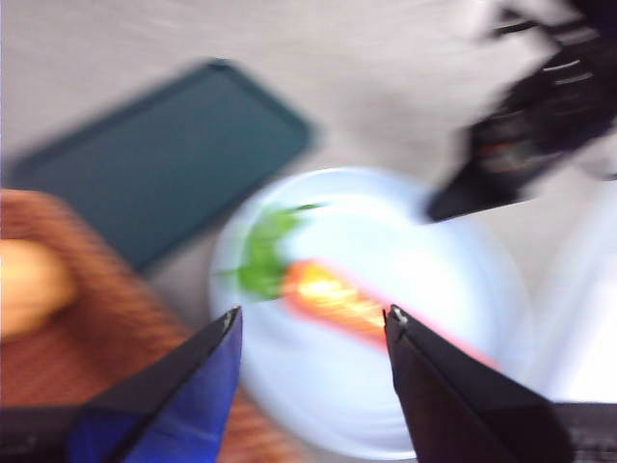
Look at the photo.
The wicker basket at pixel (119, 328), left or right of the fingertips, and how much, in centimetres? Return JSON. Count right as positive.
Answer: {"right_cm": -13}
Where do I need to move, side to side and up and down, to be pointing at the plate at pixel (322, 380), in centimetres? Return JSON. Count right and up as positive.
Answer: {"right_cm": 0, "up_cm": -15}
Estimate depth: the wicker basket. In centimetres, please. Return JSON.
Answer: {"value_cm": 29}
